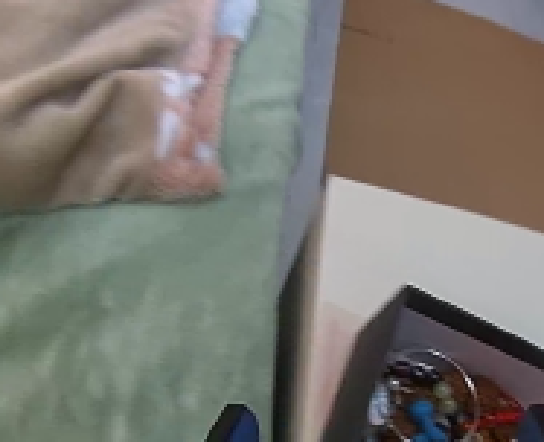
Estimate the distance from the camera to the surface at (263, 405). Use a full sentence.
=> As far as I can tell, the surface at (263, 405) is 8.9 inches from the camera.
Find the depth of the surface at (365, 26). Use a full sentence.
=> Measured from the camera, the surface at (365, 26) is 42.8 inches away.
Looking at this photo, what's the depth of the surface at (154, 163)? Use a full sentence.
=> The surface at (154, 163) sits 9.8 inches from the camera.
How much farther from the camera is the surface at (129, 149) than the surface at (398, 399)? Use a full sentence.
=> How much farther the surface at (129, 149) is than the surface at (398, 399) from the camera: 1.6 inches.
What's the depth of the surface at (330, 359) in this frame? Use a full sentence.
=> Along the camera's viewing axis, the surface at (330, 359) is 9.2 inches out.
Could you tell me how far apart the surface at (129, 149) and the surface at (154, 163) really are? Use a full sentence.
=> Going straight from the surface at (129, 149) to the surface at (154, 163) covers 0.6 inches.
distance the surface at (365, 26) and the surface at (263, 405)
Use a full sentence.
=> The distance separating the surface at (365, 26) and the surface at (263, 405) is roughly 40.4 inches.
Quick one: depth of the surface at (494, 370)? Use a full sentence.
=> The surface at (494, 370) has a depth from the camera of 8.2 inches.
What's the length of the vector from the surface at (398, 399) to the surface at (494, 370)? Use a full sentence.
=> The surface at (398, 399) and the surface at (494, 370) are 1.8 inches apart.
